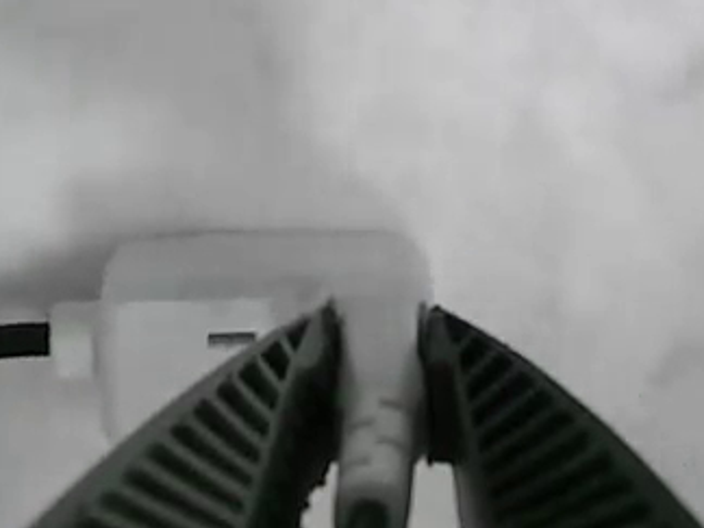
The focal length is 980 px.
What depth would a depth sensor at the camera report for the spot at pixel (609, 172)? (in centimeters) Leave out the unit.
16.9
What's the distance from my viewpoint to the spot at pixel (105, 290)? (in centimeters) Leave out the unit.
15.2
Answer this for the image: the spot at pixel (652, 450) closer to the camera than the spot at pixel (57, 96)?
no
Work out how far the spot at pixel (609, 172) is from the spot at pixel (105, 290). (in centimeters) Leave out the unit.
8.6
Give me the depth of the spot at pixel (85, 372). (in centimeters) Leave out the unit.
16.3
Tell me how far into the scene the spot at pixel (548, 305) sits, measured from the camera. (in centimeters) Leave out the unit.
17.8
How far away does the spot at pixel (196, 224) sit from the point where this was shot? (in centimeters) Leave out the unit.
16.2
